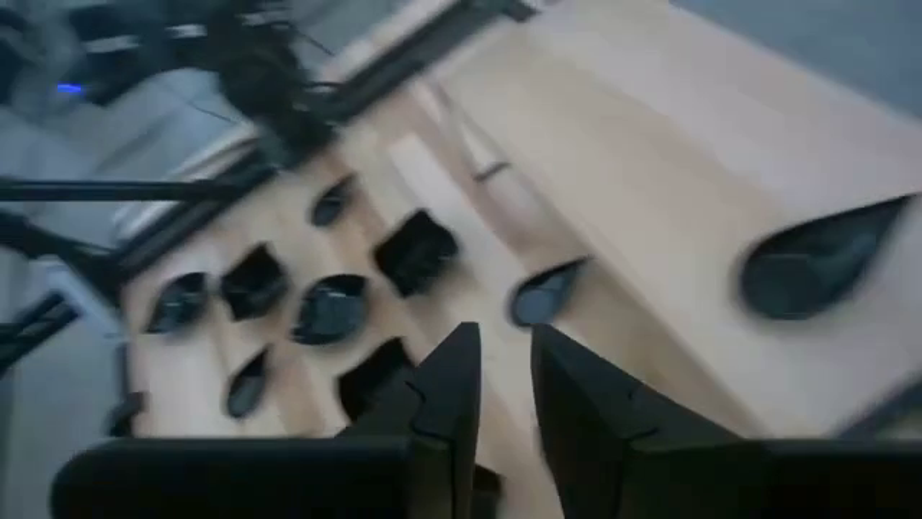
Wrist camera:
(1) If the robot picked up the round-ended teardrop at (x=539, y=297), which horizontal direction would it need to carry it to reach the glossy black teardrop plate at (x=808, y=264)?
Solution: right
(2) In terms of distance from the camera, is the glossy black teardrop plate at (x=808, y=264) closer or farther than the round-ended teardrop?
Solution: closer
